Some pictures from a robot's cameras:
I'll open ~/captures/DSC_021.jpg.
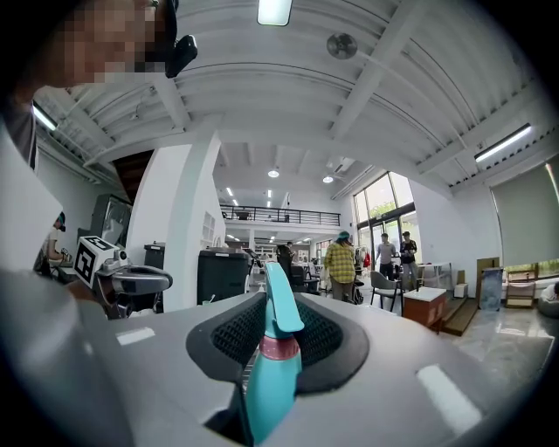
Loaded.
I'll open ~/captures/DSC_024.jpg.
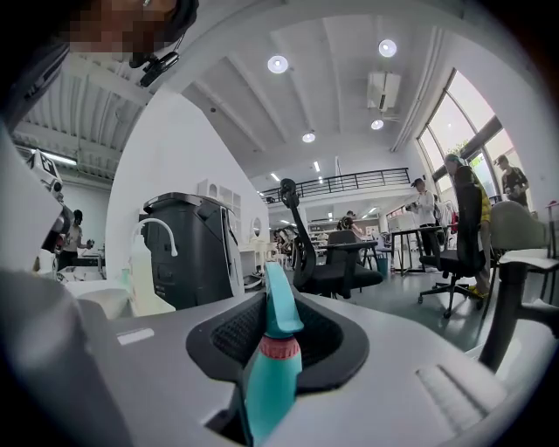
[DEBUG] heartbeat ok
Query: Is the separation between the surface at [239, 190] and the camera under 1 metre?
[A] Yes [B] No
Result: [B] No
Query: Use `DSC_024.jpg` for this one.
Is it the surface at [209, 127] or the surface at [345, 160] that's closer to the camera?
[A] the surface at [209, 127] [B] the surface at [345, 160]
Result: [A] the surface at [209, 127]
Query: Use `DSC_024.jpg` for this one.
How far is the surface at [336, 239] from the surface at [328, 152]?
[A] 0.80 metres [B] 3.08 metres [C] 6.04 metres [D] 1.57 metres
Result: [C] 6.04 metres
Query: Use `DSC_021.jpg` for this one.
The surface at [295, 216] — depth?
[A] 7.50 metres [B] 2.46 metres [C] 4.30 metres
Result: [A] 7.50 metres
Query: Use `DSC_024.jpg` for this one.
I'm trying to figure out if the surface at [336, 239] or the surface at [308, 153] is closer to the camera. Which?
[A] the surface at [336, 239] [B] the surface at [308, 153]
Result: [A] the surface at [336, 239]
